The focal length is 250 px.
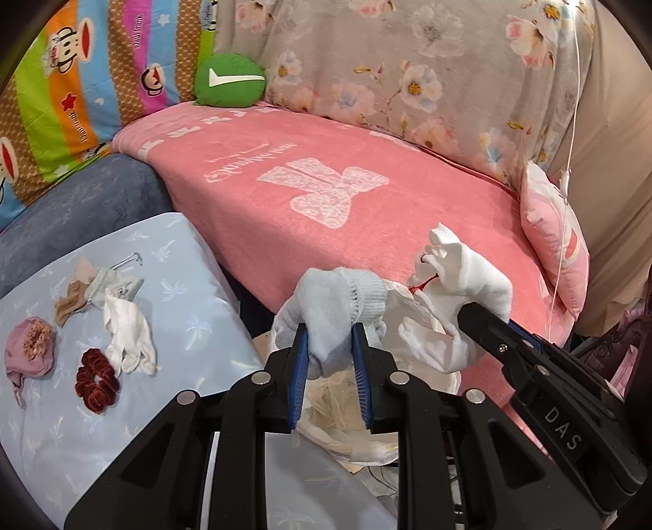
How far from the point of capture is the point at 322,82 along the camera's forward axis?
0.831 m

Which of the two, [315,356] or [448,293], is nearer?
[315,356]

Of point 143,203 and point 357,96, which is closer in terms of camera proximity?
point 143,203

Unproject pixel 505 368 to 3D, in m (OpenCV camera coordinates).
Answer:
(0.083, 0.049, 0.091)

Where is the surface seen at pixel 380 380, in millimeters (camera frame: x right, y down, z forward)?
(17, 39, 78)

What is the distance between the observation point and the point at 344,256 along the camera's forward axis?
39.0 centimetres

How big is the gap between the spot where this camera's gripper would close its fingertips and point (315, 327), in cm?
2.0

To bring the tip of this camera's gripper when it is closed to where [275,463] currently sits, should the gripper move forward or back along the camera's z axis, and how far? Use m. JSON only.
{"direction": "forward", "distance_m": 0.070}

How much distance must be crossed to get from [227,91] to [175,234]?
89.2 centimetres

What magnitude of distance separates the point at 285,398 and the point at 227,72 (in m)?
1.284

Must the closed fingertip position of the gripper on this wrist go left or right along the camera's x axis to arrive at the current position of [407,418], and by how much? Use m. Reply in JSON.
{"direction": "right", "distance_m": 0.022}

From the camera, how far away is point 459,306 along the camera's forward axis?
0.135 m

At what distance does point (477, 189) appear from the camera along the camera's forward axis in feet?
2.225

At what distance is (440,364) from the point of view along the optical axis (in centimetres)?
13.6

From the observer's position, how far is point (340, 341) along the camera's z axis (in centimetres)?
11.6

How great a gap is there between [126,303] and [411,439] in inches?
13.43

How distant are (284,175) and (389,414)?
0.520 m

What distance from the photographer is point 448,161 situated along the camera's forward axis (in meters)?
0.801

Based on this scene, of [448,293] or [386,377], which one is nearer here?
[386,377]

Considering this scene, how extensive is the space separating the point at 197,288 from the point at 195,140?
535 millimetres

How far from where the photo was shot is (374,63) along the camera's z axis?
26.68 inches

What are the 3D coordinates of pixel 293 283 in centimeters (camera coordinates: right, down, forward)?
(-7.1, 3.2, 46.3)

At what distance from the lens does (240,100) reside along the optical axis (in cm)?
91.6

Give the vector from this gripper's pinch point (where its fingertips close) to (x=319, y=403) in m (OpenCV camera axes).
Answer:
(-0.014, 0.122, 0.126)

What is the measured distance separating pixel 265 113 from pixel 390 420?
3.539ft

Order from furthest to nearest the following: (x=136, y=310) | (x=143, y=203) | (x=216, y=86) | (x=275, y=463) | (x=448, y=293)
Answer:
1. (x=216, y=86)
2. (x=143, y=203)
3. (x=136, y=310)
4. (x=275, y=463)
5. (x=448, y=293)

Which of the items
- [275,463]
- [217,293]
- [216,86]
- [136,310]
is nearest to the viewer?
[275,463]
